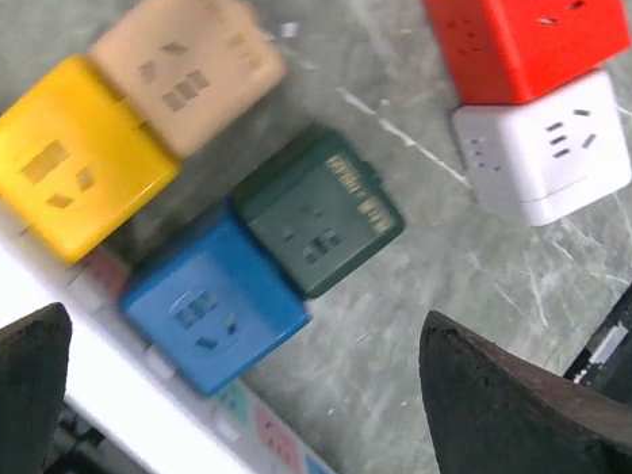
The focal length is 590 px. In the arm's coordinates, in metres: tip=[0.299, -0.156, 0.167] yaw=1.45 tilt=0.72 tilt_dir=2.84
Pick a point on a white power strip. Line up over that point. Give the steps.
White power strip: at (217, 444)
Where the gripper would land: (219, 253)
Offset right in the picture ≈ -0.003 m
Offset up in the picture ≈ -0.079 m
Picture right, in the arm's axes = (cos(yaw), sin(yaw)) = (cos(1.45), sin(1.45)) = (0.121, 0.993)
Picture up, in the arm's axes = (-sin(yaw), cos(yaw)) = (-0.993, 0.121)
Move = offset right * picture right + offset up * picture up = -0.003 * (0.121, 0.993) + (-0.079) * (-0.993, 0.121) = (0.078, -0.013) m
Target = tip + move = (0.299, -0.156) + (0.078, -0.013) = (0.377, -0.169) m
Length of the move = sqrt(0.078^2 + (-0.013)^2) = 0.079 m
Lined up before moving (within 0.02 m)? 0.079 >= 0.02, so no
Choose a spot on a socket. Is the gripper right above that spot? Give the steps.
Socket: at (527, 18)
Where the gripper would land: (219, 253)
Offset right in the picture ≈ 0.129 m
Offset up in the picture ≈ 0.097 m
Picture right, in the arm's axes = (cos(yaw), sin(yaw)) = (cos(1.45), sin(1.45)) = (0.121, 0.993)
Picture up, in the arm's axes = (-sin(yaw), cos(yaw)) = (-0.993, 0.121)
Move = offset right * picture right + offset up * picture up = 0.129 * (0.121, 0.993) + 0.097 * (-0.993, 0.121) = (-0.081, 0.140) m
Target = tip + move = (0.299, -0.156) + (-0.081, 0.140) = (0.218, -0.016) m
Length of the move = sqrt((-0.081)^2 + 0.140^2) = 0.162 m
Lined up (within 0.02 m)? 0.162 >= 0.02, so no
